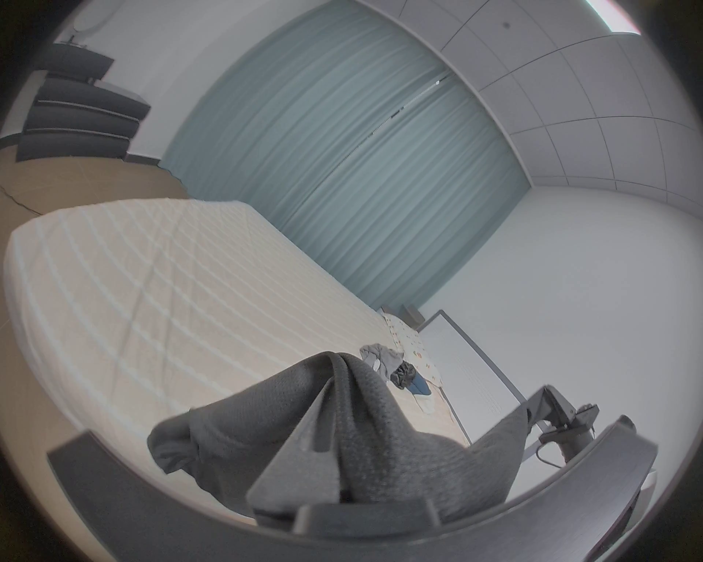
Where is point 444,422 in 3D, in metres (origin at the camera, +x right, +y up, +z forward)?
(0.557, -0.839, 0.888)

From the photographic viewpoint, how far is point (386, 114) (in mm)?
1377

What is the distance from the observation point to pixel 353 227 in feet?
5.677

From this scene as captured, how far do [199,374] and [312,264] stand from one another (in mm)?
1172

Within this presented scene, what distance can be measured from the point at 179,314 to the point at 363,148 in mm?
1775

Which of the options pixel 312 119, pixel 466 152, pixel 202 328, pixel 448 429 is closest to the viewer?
pixel 202 328

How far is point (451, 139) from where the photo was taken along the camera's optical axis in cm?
149.4

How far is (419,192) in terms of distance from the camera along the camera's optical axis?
1.666m

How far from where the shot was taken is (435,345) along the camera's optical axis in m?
1.586

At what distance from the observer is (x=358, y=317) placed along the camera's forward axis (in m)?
1.272

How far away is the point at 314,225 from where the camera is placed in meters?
1.686

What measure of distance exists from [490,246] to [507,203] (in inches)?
23.93

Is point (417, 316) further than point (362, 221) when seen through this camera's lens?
Yes

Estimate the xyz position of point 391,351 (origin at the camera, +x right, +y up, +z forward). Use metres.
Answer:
(0.199, -0.341, 0.871)

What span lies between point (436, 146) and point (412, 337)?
1.843 metres

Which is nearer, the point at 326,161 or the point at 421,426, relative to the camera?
the point at 421,426

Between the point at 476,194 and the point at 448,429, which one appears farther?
the point at 476,194

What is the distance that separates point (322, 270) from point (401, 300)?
1022mm

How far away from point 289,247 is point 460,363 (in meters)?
1.566

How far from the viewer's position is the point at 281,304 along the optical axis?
693 millimetres

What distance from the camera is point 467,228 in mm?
1840

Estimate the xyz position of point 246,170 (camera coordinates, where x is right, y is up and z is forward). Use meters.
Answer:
(-0.949, 1.002, 1.443)

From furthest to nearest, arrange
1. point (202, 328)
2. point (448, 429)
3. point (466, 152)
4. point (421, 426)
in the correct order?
point (466, 152) > point (448, 429) > point (421, 426) > point (202, 328)
